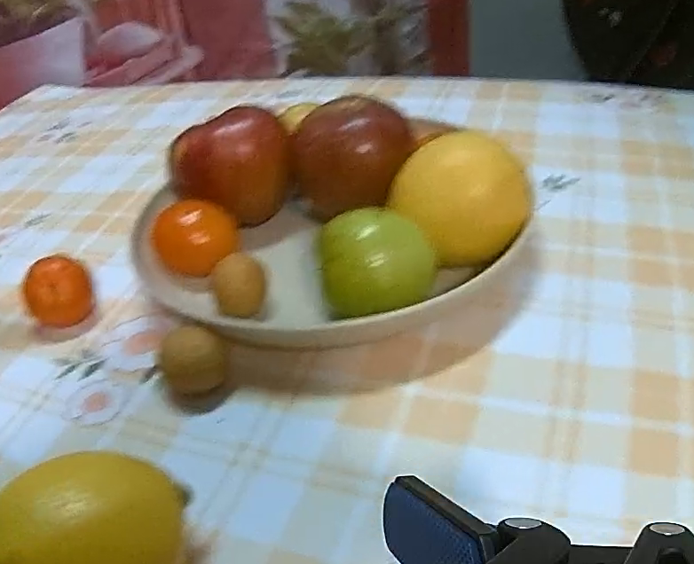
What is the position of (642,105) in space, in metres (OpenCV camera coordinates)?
(0.221, -0.127, 0.438)

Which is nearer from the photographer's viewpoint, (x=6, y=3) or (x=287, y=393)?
(x=287, y=393)

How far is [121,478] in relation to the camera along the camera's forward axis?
162mm

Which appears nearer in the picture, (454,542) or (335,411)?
(454,542)

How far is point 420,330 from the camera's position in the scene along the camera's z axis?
273mm

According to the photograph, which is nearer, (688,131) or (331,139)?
(331,139)

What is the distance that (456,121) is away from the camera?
442 mm

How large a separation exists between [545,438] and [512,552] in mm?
142

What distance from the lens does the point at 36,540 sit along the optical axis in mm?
143

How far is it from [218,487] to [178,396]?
0.052 meters

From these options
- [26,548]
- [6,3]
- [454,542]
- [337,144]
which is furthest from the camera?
[6,3]

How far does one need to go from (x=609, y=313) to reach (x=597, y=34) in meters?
1.314

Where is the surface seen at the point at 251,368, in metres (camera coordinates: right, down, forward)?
(-0.038, 0.035, 0.265)

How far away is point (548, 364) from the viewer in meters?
0.248

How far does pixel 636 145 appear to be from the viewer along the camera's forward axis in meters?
0.387

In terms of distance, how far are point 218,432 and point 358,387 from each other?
5.6cm

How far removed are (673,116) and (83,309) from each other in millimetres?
402

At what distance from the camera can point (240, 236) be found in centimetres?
33.9

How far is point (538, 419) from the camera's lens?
22.7 cm

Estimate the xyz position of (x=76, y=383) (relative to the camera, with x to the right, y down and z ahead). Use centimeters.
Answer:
(-11.7, 4.4, 26.9)

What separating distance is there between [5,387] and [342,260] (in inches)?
6.44

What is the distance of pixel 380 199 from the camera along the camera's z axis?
0.304 m

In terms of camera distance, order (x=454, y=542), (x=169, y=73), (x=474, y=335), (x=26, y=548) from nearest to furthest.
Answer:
(x=454, y=542) < (x=26, y=548) < (x=474, y=335) < (x=169, y=73)
